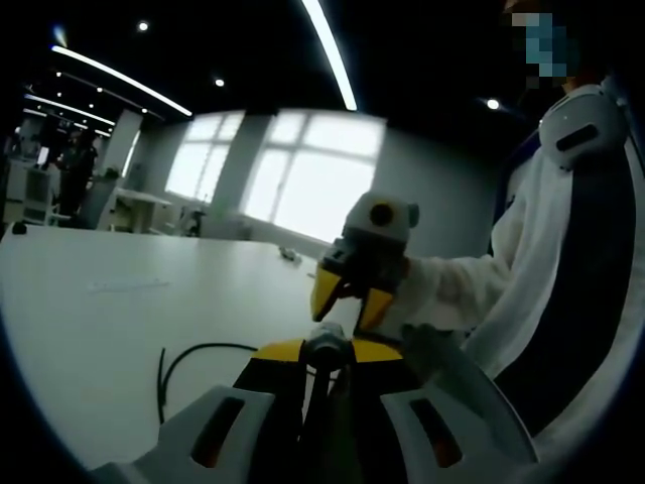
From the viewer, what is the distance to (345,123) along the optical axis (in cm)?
249.4

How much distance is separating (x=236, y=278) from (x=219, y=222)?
91.6 cm

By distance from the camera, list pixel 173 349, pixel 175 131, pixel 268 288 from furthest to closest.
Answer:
pixel 175 131 → pixel 268 288 → pixel 173 349

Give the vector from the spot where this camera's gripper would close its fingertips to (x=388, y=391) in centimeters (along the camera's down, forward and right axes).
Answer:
(-0.6, -5.5, 1.9)

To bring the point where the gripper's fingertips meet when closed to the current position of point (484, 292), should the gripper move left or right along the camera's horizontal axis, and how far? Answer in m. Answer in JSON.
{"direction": "right", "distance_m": 0.283}

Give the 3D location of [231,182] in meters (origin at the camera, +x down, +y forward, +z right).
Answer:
(-0.908, 2.892, -1.404)

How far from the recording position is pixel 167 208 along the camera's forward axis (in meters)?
2.622

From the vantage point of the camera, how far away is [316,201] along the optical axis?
8.507 ft

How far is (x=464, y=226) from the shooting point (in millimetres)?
2062

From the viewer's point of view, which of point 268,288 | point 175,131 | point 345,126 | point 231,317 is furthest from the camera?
point 175,131

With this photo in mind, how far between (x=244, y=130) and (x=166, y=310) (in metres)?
3.250

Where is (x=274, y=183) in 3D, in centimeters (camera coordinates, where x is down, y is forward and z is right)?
(-80.4, 274.6, -68.0)

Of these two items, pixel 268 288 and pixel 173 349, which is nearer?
pixel 173 349

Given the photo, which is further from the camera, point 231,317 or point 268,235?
point 268,235

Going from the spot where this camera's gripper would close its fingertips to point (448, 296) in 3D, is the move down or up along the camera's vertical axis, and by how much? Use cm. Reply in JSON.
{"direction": "down", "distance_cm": 3.7}

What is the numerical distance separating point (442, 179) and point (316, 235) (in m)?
1.663

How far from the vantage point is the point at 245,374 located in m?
0.069

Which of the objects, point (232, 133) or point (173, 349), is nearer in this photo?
point (173, 349)

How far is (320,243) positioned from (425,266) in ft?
7.387

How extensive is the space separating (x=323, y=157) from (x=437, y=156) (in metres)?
1.438

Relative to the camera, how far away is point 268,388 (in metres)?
0.062

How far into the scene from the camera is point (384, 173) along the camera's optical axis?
2.332m

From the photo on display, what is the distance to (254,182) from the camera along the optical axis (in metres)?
2.829

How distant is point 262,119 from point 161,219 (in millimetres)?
2178

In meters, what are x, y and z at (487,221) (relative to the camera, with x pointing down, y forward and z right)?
(-0.251, 1.968, 1.896)

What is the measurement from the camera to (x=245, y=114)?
9.443ft

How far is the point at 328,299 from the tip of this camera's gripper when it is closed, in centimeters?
6.0
